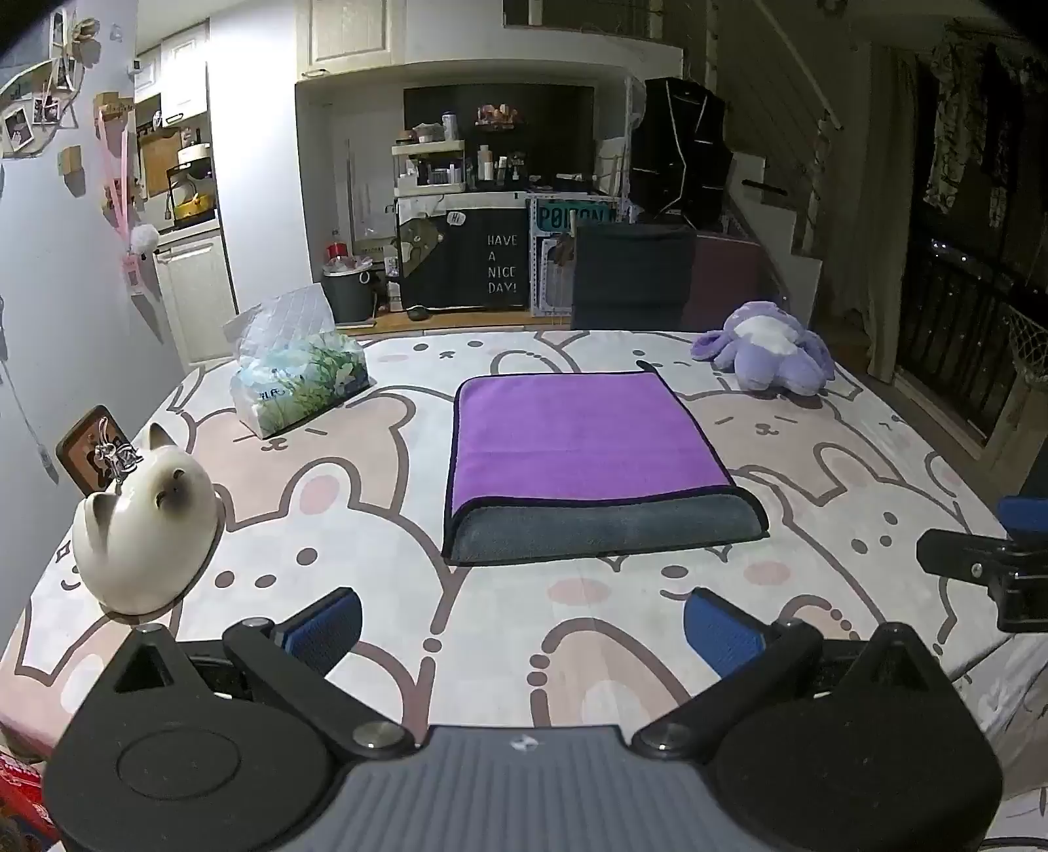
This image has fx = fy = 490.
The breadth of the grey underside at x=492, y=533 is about 40mm.
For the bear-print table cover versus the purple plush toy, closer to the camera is the bear-print table cover.
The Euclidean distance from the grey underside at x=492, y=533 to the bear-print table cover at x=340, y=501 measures 167mm.
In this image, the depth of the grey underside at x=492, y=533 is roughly 397mm.
